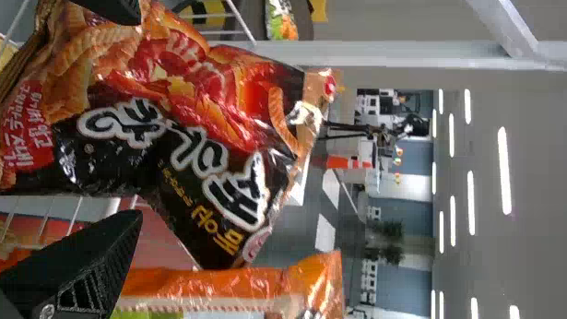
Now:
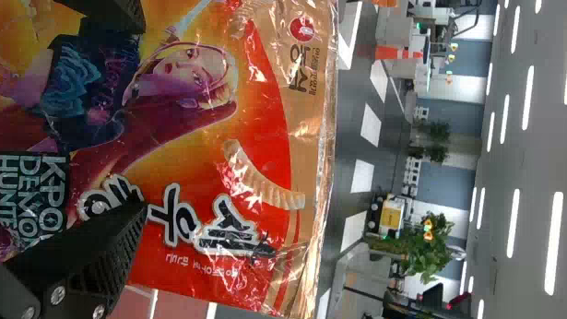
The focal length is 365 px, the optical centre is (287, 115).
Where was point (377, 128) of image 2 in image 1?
[331, 236]
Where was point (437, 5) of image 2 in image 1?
[381, 112]
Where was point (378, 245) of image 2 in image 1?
out of view
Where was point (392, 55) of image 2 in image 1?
[342, 165]
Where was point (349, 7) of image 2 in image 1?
hidden
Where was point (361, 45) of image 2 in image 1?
[313, 154]
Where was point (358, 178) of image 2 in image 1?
hidden
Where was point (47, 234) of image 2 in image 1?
out of view
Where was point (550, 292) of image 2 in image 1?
out of view
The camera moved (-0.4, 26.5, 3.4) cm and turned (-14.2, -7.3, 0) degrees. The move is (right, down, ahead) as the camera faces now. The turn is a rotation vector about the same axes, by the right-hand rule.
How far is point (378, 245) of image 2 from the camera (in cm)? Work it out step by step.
Same point in image 1: out of view, so can't triangulate
Estimated depth ≈ 701.3 cm
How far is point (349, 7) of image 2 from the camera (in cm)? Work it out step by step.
Same point in image 1: hidden, so can't triangulate
Estimated depth ≈ 212.5 cm
